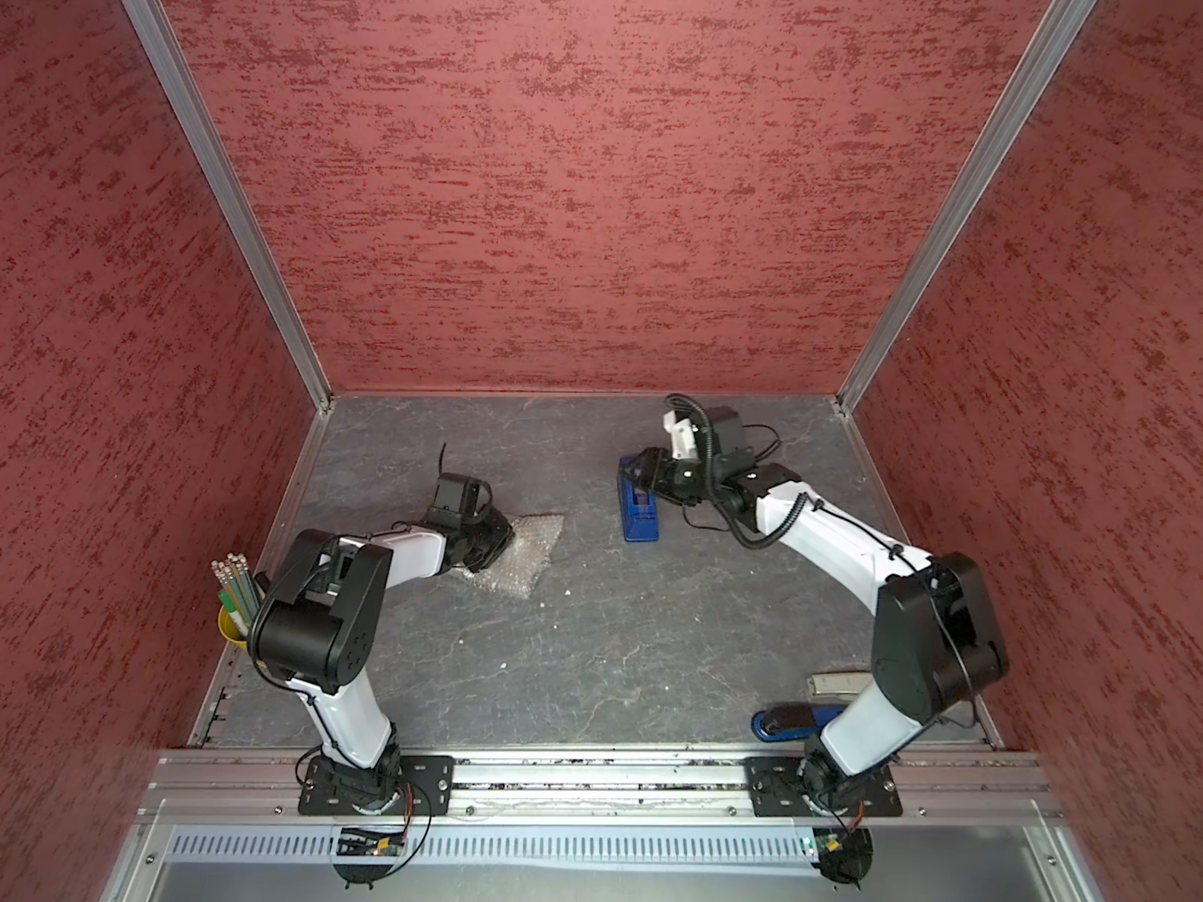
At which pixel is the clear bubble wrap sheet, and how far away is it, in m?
(516, 571), 0.913 m
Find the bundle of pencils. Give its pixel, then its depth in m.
(239, 595), 0.786 m
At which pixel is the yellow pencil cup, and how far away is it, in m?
(230, 631), 0.816 m
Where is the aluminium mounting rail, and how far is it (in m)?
(487, 783), 0.769 m
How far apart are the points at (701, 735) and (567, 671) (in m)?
0.215
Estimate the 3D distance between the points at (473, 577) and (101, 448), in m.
0.532
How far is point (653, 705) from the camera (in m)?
0.829
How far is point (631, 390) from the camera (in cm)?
126.9
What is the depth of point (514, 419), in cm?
119.7
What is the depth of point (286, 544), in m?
1.014
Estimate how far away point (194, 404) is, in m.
0.843
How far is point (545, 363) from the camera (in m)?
1.191
